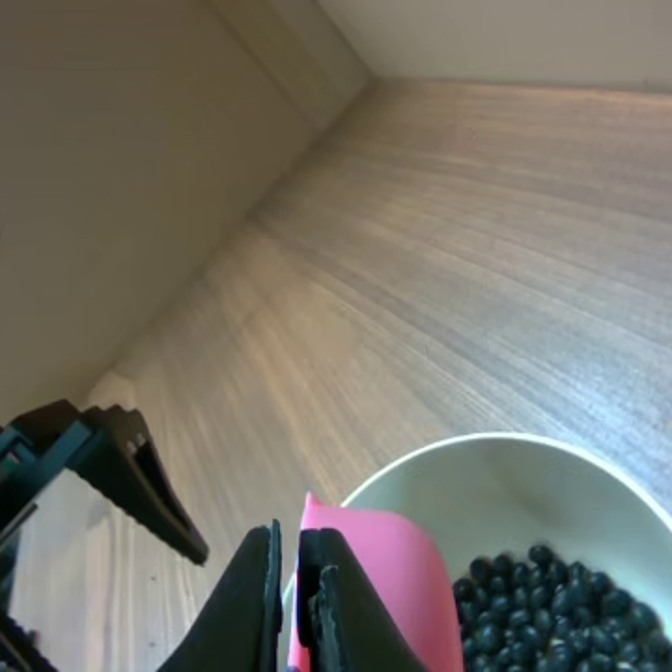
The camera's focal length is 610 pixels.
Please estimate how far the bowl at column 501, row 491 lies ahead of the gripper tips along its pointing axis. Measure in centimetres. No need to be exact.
13 cm
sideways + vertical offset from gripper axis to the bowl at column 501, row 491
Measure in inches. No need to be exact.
3 in right; 4 in down
